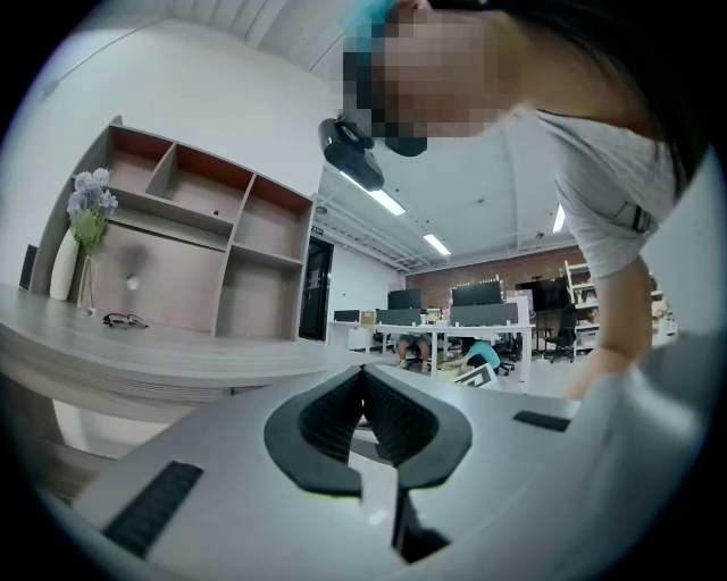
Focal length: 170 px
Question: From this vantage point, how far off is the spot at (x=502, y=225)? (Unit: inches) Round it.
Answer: 119 in

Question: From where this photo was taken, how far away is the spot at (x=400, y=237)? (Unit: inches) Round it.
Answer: 157 in

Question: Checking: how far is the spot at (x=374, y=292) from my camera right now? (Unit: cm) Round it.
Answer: 475 cm

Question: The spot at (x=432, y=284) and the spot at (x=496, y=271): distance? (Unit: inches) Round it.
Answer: 73 in

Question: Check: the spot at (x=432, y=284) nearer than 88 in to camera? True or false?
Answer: False

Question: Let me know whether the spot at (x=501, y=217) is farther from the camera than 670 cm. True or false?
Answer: False

